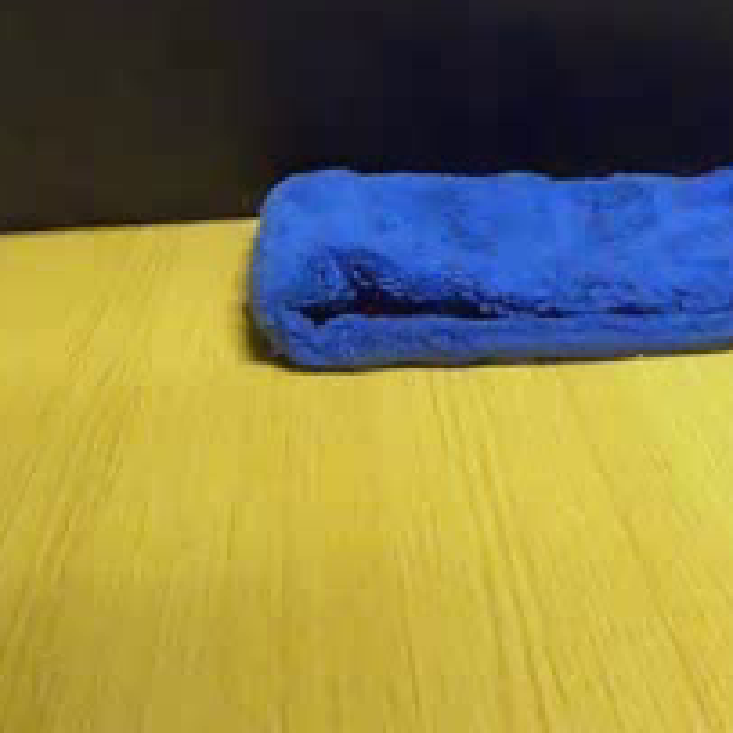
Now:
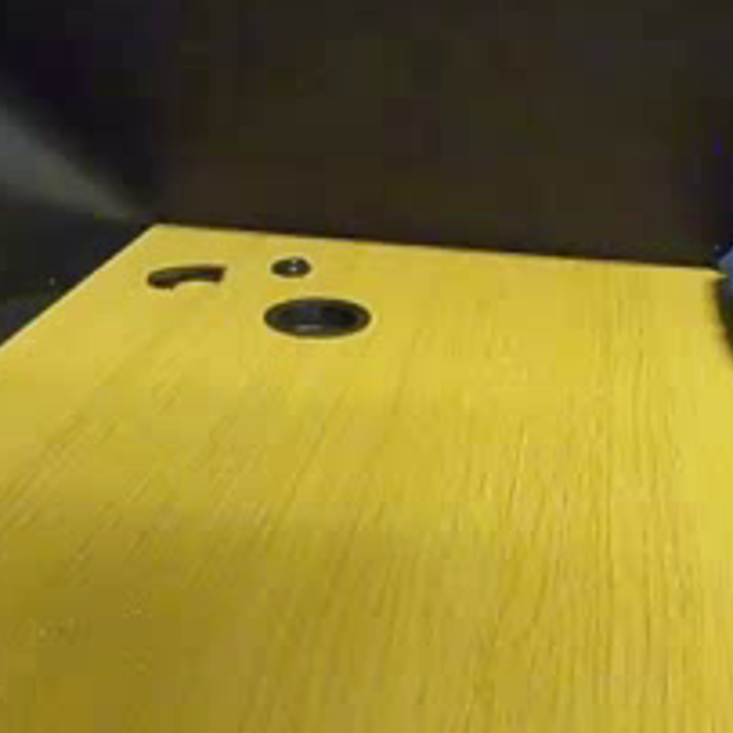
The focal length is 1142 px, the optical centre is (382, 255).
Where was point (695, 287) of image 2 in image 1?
[231, 245]
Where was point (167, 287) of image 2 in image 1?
out of view
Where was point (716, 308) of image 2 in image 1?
[243, 271]
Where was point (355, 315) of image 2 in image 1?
out of view
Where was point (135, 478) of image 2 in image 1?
out of view
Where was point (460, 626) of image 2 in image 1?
out of view
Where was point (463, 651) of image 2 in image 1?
out of view
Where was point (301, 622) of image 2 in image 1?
out of view
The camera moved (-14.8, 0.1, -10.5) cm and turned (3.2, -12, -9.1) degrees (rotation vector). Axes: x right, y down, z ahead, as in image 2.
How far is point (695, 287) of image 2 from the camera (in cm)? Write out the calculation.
In image 1: (231, 245)
Lens distortion: too large to triangulate
Depth ≈ 66.0 cm
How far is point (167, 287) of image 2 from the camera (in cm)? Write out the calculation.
In image 1: out of view, so can't triangulate
Depth ≈ 65.1 cm
